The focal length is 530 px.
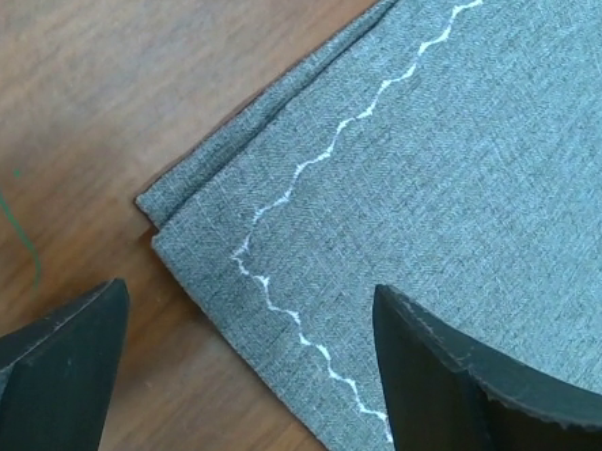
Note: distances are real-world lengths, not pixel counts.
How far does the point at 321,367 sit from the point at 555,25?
7.28 inches

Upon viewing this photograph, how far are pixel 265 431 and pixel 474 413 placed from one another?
0.460ft

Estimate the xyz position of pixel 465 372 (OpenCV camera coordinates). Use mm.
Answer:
(26, 24, 87)

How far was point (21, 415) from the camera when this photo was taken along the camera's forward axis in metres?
0.085

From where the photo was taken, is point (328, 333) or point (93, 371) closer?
point (93, 371)

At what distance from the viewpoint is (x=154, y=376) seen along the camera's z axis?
0.180 meters

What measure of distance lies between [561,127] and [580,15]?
5.3 centimetres

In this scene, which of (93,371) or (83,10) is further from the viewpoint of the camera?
(83,10)

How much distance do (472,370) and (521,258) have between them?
0.174 m

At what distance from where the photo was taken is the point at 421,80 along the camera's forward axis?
0.211 m

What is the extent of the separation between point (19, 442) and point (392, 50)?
17.6 cm

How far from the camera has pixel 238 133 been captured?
0.181m

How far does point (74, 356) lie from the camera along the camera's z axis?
107 millimetres

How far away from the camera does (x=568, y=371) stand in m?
0.268

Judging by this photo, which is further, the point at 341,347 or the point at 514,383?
the point at 341,347

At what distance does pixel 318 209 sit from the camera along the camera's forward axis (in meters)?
0.199

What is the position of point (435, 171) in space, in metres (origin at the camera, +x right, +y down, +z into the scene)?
(0.055, -0.022, 0.220)

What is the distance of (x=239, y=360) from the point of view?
0.194 m

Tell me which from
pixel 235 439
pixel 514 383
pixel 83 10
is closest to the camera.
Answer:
pixel 514 383

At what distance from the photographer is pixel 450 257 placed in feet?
0.751

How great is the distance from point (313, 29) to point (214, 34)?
3.8 cm

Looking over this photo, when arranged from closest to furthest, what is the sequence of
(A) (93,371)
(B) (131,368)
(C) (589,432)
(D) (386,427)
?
(C) (589,432), (A) (93,371), (B) (131,368), (D) (386,427)

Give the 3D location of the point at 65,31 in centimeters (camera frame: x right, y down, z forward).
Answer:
(-7.0, -5.8, 15.2)
